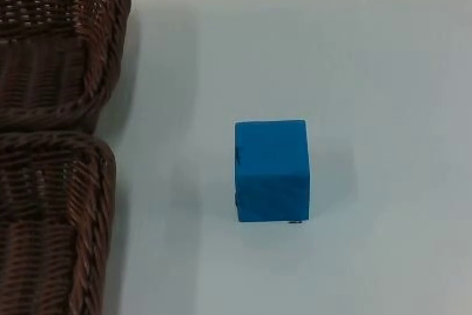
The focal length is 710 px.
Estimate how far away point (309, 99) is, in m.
0.56
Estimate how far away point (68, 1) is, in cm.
59.9
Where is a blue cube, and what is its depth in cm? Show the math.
Pixel: (271, 159)
Edge pixels: (272, 121), (272, 220)
Size in the image = 220 − 121 = 99 px
Actual size ≈ 6.6 cm
Distance from the camera = focal length × actual size / size in the image = 710 × 6.6 / 99 = 47.3 cm
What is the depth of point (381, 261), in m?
0.46
